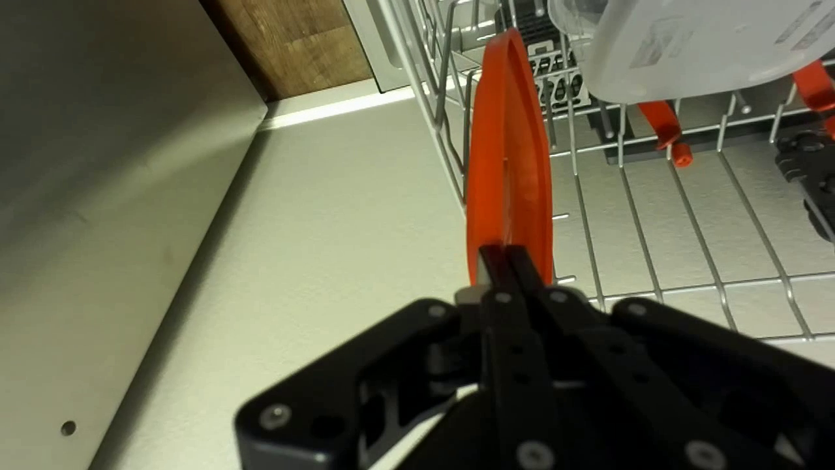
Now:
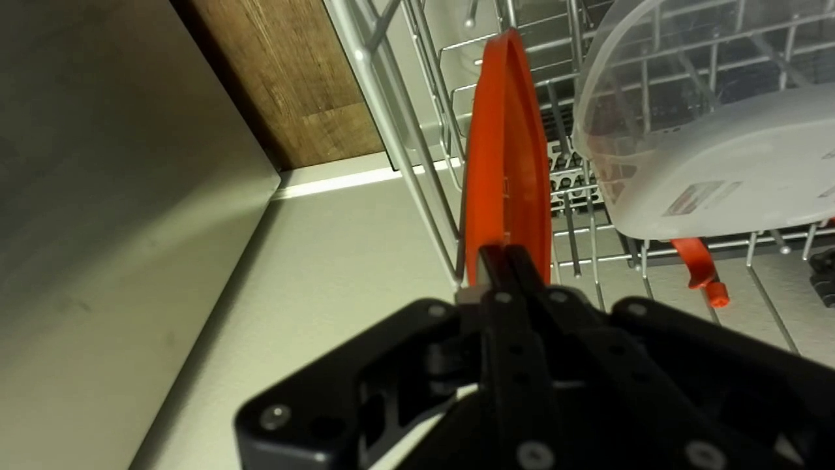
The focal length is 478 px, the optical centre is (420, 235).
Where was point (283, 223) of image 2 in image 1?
[271, 153]
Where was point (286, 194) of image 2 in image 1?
[273, 125]
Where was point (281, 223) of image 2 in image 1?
[270, 152]
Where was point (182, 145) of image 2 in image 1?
[165, 69]
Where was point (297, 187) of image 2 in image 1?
[284, 116]
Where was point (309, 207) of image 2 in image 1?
[297, 137]
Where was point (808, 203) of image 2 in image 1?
[767, 53]
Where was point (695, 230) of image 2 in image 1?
[662, 92]
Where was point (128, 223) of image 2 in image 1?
[118, 143]
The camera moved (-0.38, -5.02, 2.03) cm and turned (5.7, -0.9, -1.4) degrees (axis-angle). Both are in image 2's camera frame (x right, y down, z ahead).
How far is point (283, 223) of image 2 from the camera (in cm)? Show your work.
Same point in image 1: (271, 153)
Lens distortion: small
Corrected for the turn = (271, 153) rotated by (-5.7, 0.9, 1.4) degrees = (282, 198)
Disparity in y = 198 - 223 = -25 px
Pixels from centre = 198 - 235 = -37 px
Depth = (focal length × move down - pixels from centre × move ahead) / disparity = (478 × (-5.02) - (-37) × 2.03) / (-25) = (-2399.56 - (-75.11)) / (-25) = -2324.45 / (-25) = 93.0 cm
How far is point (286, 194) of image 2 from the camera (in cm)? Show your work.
Same point in image 1: (273, 125)
Lens distortion: small
Corrected for the turn = (273, 125) rotated by (-5.7, 0.9, 1.4) degrees = (286, 171)
Disparity in y = 171 - 194 = -23 px
Pixels from centre = 171 - 235 = -64 px
Depth = (focal length × move down - pixels from centre × move ahead) / disparity = (478 × (-5.02) - (-64) × 2.03) / (-23) = (-2399.56 - (-129.92)) / (-23) = -2269.64 / (-23) = 98.7 cm
